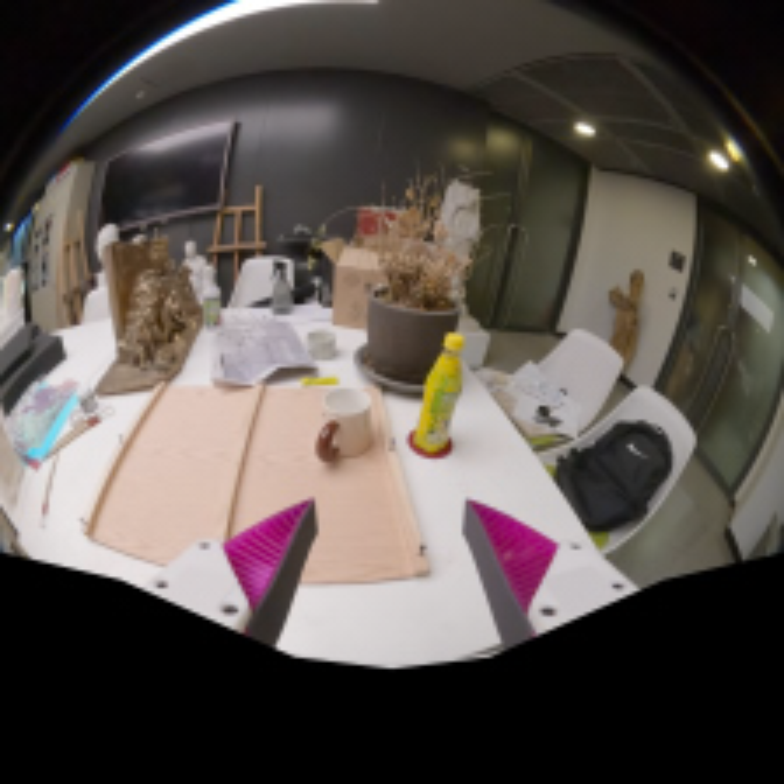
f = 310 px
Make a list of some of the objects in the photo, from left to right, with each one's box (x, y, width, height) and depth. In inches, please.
1. beige cloth mat: [88, 388, 339, 196]; 17.9 in
2. wooden easel: [206, 186, 60, 94]; 81.8 in
3. paper sheet: [214, 308, 101, 77]; 33.1 in
4. white chair: [228, 256, 66, 52]; 69.0 in
5. white mug: [315, 388, 59, 74]; 22.4 in
6. cardboard box: [332, 248, 53, 81]; 37.4 in
7. potted dried plant: [364, 175, 108, 210]; 27.0 in
8. yellow bottle: [413, 332, 53, 123]; 19.5 in
9. white chair: [539, 329, 84, 101]; 50.2 in
10. black backpack: [556, 420, 116, 112]; 30.1 in
11. brown relief sculpture: [609, 270, 35, 98]; 101.4 in

